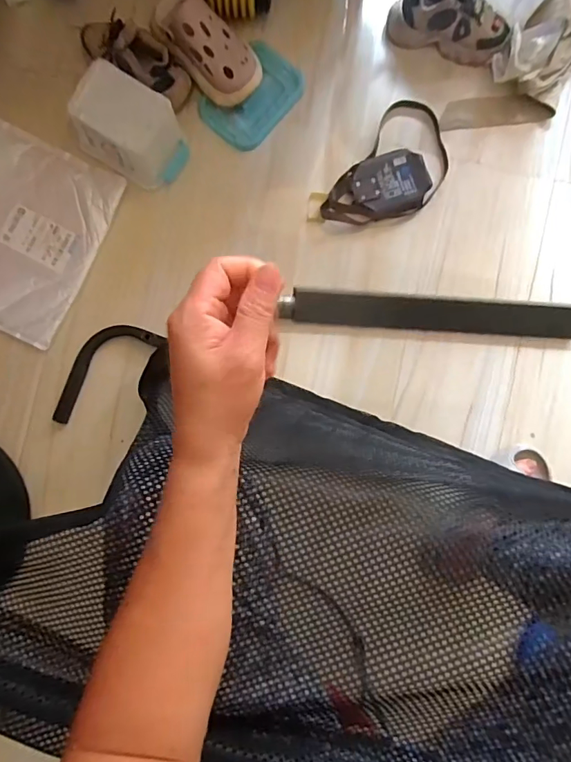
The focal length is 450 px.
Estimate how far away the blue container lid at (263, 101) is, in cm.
80.5
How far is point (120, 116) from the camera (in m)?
0.701
